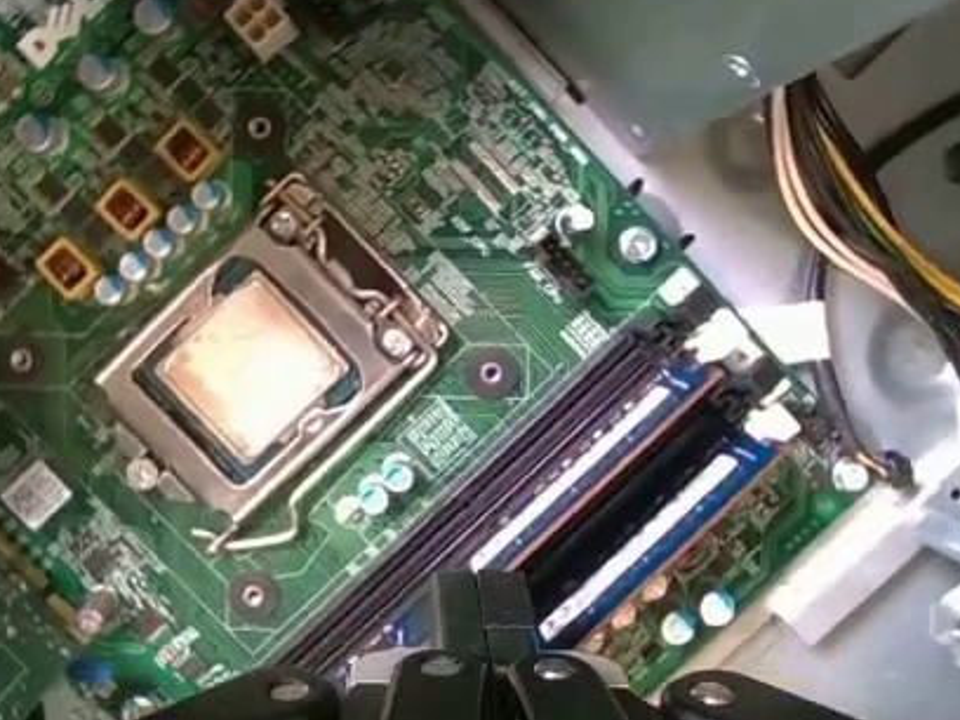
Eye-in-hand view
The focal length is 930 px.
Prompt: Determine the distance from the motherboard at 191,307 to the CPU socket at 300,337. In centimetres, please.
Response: 2.5 cm

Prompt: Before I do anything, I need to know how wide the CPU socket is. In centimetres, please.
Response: 6.7 cm

